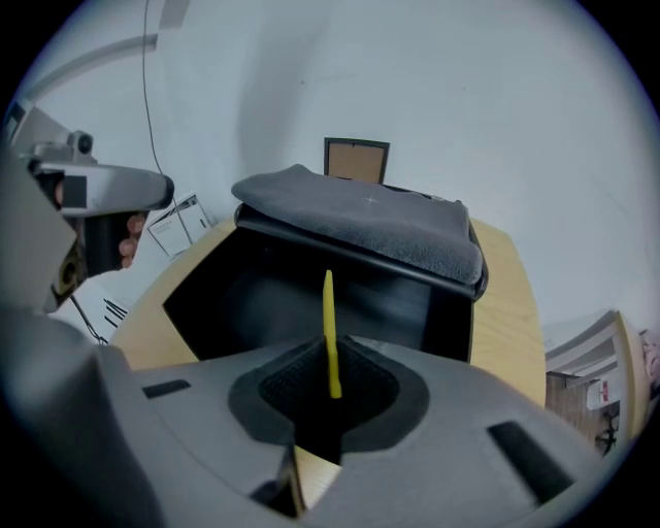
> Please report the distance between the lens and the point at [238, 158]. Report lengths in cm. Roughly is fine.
46 cm
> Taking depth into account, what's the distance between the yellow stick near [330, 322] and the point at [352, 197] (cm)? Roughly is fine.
12 cm
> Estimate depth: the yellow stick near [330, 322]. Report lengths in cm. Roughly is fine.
11 cm
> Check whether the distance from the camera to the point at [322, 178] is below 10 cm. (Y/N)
N
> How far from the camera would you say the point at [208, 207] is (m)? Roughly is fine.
0.79 m
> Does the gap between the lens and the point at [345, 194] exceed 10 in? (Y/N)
N
